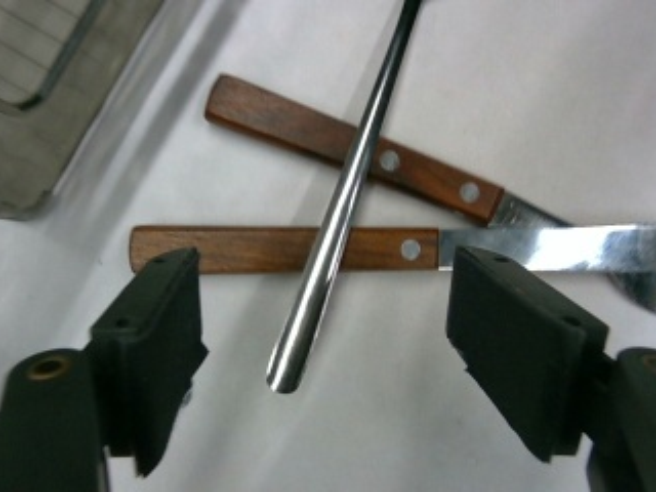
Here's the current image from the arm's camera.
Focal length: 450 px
- camera range to the spot at pixel (234, 454) (millimetres): 146
- Euclidean distance the spot at pixel (33, 351) to the spot at pixel (64, 331) (millimetres): 13
- the spot at pixel (425, 370) depth (millimetres): 150
- depth at the spot at pixel (220, 361) (millimetres): 146
- camera-to-spot at pixel (33, 351) distance (millimetres): 143
